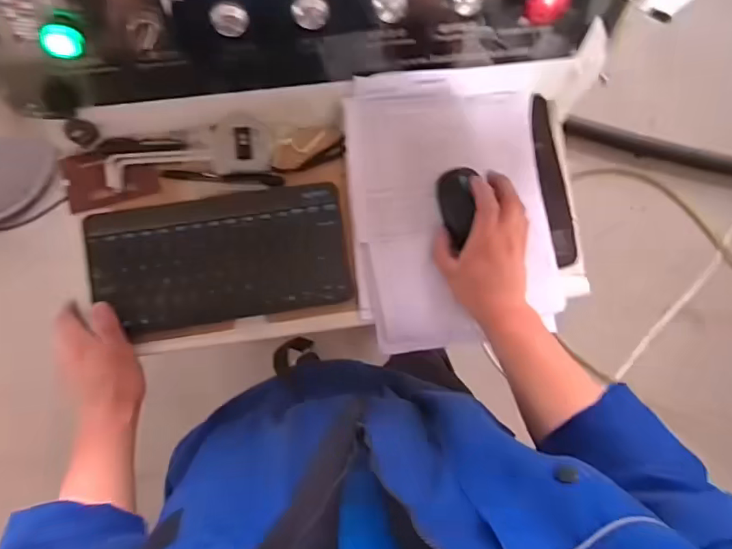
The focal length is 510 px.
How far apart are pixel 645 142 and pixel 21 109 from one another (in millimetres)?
1615

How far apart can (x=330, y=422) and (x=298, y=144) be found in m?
0.323

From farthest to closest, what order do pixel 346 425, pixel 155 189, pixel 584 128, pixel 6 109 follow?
pixel 584 128, pixel 155 189, pixel 6 109, pixel 346 425

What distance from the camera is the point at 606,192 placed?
1.610m

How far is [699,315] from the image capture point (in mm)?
1626

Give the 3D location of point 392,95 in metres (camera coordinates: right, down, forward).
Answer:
(0.030, -0.203, 0.574)

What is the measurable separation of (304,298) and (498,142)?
289 mm

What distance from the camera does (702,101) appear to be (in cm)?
179.9

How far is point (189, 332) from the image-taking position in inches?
21.53

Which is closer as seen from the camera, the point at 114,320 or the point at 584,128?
the point at 114,320

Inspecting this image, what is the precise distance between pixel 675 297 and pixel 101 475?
164.9 centimetres

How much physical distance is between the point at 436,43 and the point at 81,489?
1.818ft

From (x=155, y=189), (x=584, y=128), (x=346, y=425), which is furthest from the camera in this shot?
(x=584, y=128)

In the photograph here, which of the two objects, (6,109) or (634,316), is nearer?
(6,109)

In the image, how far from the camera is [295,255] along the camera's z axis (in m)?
0.563

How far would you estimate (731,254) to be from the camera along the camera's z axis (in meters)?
1.619

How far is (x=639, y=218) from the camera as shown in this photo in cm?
155.8

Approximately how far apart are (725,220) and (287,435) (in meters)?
1.662

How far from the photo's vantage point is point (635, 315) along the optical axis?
1614 millimetres

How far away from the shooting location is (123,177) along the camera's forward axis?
566mm

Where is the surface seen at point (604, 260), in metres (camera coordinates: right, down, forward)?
(0.767, -0.045, 1.655)

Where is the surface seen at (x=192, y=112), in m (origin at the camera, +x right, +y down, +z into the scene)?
(-0.199, -0.185, 0.572)

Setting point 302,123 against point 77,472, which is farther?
point 302,123
